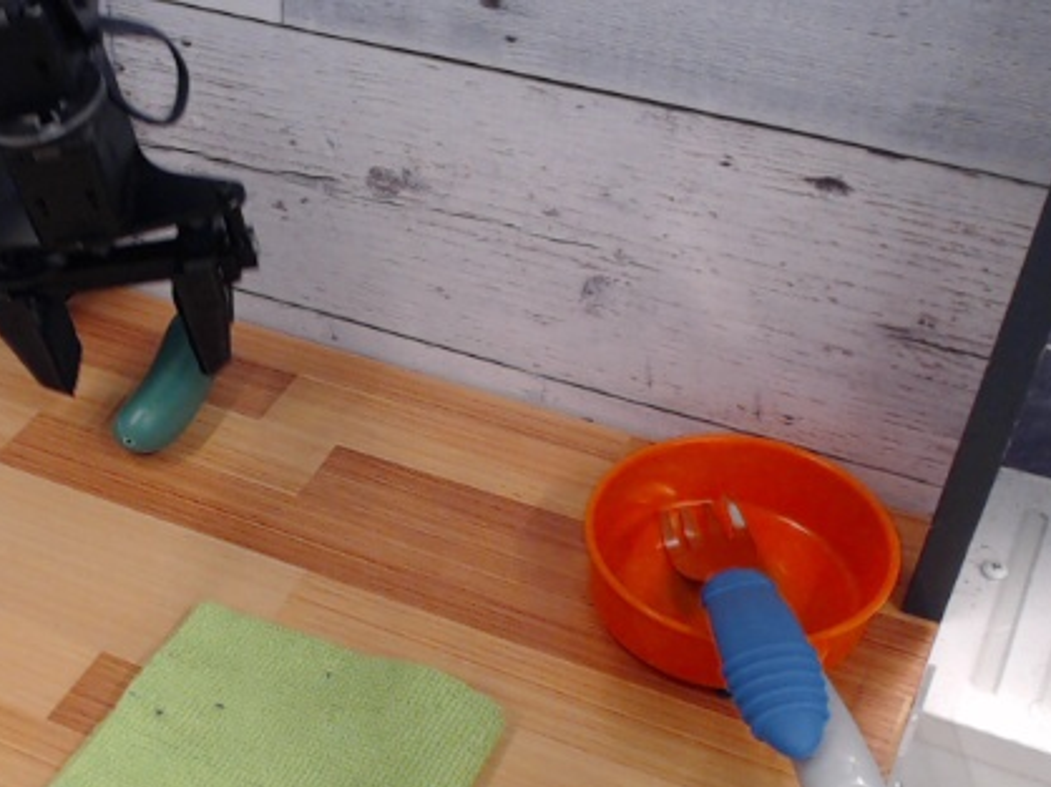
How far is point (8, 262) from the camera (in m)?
0.495
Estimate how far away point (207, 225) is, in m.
0.484
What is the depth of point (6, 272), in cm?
49.5
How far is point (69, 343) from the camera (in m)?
0.536
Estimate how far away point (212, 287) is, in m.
0.488
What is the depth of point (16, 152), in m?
0.440
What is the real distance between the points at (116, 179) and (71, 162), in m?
0.022
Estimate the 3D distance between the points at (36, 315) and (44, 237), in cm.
3.5
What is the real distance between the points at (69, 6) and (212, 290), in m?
0.102
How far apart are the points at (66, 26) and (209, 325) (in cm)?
10.8
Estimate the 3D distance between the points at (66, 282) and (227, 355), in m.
0.058
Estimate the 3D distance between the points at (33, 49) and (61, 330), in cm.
12.3
